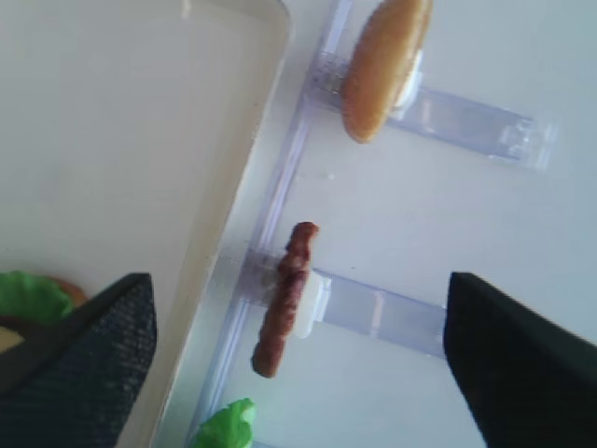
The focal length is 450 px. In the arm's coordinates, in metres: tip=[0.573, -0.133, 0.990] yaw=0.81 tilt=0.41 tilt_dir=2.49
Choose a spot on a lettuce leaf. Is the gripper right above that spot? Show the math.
Lettuce leaf: at (227, 429)
Going straight down, the gripper lands at: (308, 264)
Gap right in the picture ≈ -0.049 m
Gap up in the picture ≈ -0.106 m
Picture right, in the arm's axes = (cos(yaw), sin(yaw)) = (cos(0.81), sin(0.81)) = (0.689, 0.724)
Picture up, in the arm's axes = (-sin(yaw), cos(yaw)) = (-0.724, 0.689)
Move = gap right · picture right + gap up · picture up = -0.049 · (0.689, 0.724) + (-0.106) · (-0.724, 0.689) = (0.043, -0.109) m
New position = tip + move = (0.573, -0.133) + (0.043, -0.109) = (0.616, -0.242) m
Length of the move = √(0.043² + (-0.109)²) = 0.117 m
Lined up (within 0.02 m)? 0.117 ≥ 0.02, so no
